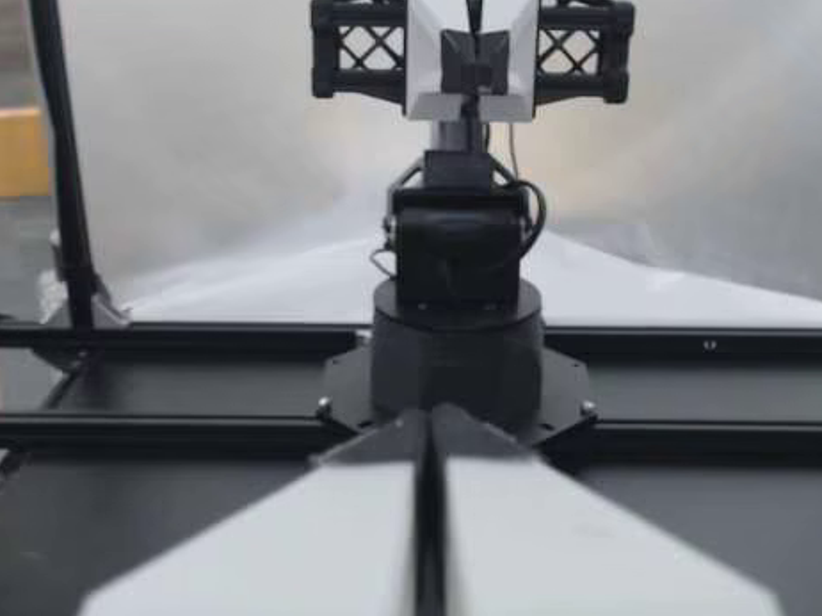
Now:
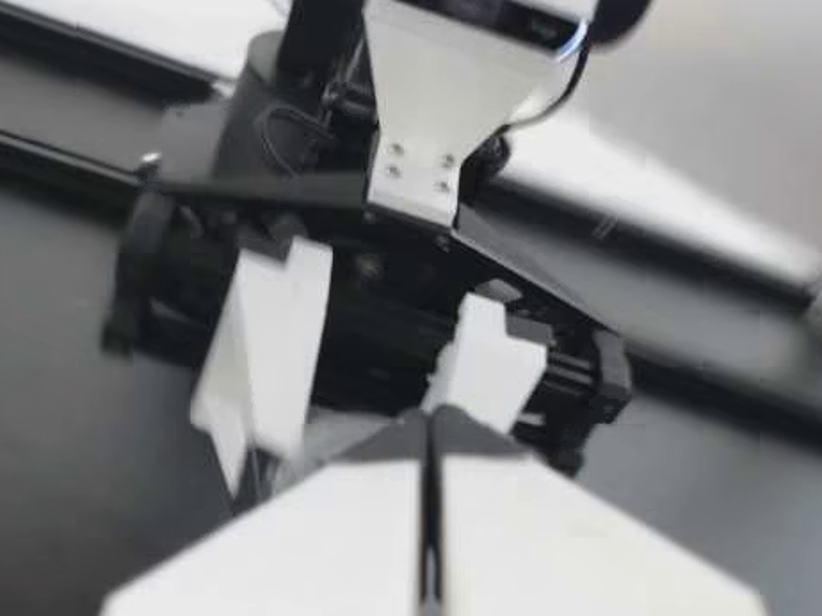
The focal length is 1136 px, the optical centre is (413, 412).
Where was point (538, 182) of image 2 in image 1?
[644, 323]
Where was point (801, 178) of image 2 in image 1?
out of view
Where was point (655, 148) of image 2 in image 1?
[744, 263]
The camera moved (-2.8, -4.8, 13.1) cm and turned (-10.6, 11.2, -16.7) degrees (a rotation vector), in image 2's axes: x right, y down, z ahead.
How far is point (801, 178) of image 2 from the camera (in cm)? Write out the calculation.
Match in image 1: out of view, so can't triangulate
Depth ≈ 71.5 cm
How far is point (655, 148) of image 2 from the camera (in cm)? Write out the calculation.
Match in image 1: (744, 263)
Lens distortion: small
Corrected for the turn = (744, 263) rotated by (10.6, -11.2, 16.7) degrees = (582, 125)
Disparity in x = 582 − 655 = -73 px
Pixels from centre = 582 − 413 = 169 px
Depth = (focal length × move right − pixels from centre × move ahead) ÷ disparity = (1136 × (-2.8) − 169 × 13.1) ÷ (-73) = (-3180.8 − 2213.9) ÷ (-73) = -5394.7 ÷ (-73) = 73.9 cm
